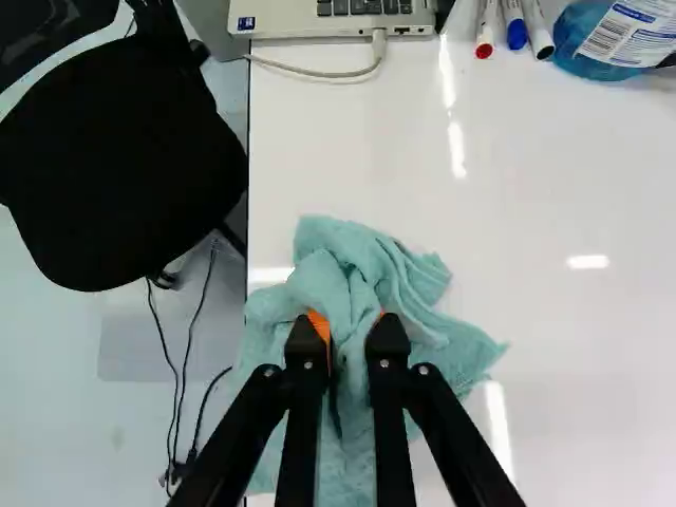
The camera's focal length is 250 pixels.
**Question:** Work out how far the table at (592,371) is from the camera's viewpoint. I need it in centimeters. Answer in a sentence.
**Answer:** The table at (592,371) appears at a camera distance of 20.0 cm.

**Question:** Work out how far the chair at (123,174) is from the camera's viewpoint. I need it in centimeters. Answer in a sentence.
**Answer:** The chair at (123,174) appears at a camera distance of 47.2 cm.

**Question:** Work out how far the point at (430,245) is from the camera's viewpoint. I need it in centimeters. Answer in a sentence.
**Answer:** The point at (430,245) appears at a camera distance of 22.1 cm.

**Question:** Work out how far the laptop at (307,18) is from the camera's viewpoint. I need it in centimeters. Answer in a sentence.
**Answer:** The laptop at (307,18) appears at a camera distance of 25.9 cm.

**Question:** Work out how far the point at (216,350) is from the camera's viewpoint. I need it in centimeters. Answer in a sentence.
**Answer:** The point at (216,350) appears at a camera distance of 95.3 cm.

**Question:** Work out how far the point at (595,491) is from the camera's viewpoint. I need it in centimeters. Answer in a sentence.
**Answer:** The point at (595,491) appears at a camera distance of 18.1 cm.

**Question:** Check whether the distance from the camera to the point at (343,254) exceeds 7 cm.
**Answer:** yes

